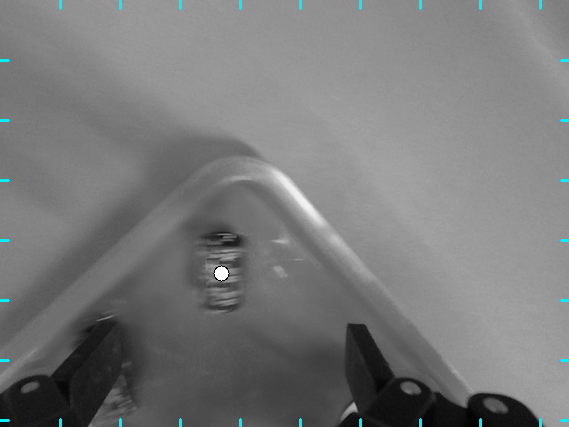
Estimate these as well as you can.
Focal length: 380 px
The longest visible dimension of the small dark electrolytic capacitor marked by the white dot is 51 mm.
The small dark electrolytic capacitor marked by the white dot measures 27 mm across.
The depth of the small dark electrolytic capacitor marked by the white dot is 234 mm.
